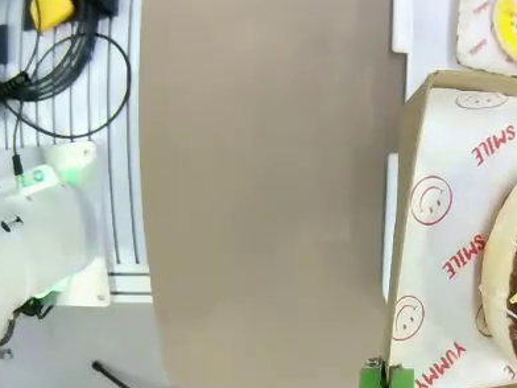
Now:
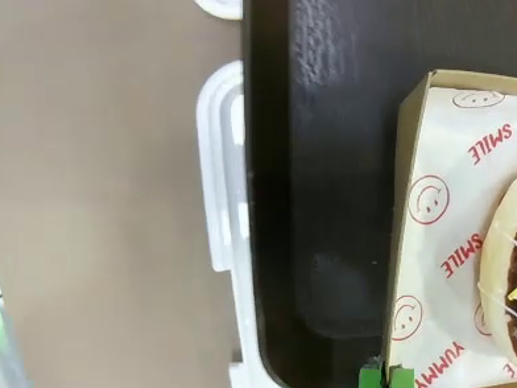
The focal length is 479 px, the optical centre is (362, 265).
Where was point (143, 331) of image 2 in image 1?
[295, 120]
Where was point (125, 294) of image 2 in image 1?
[285, 78]
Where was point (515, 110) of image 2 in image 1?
moved
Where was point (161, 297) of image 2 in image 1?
[323, 83]
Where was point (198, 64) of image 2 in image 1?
out of view
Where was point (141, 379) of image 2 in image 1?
[279, 176]
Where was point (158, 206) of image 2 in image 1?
out of view
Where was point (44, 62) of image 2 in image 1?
out of view
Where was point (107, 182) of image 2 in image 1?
out of view
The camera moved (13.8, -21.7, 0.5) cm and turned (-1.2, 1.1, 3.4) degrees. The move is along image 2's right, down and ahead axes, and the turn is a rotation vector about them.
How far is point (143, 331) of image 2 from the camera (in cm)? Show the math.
Same point in image 1: (295, 120)
Lens distortion: too large to triangulate
Depth by eye: about 45.0 cm
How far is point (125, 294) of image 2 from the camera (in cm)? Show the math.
Same point in image 1: (285, 78)
Lens distortion: too large to triangulate
Depth by eye: about 43.3 cm
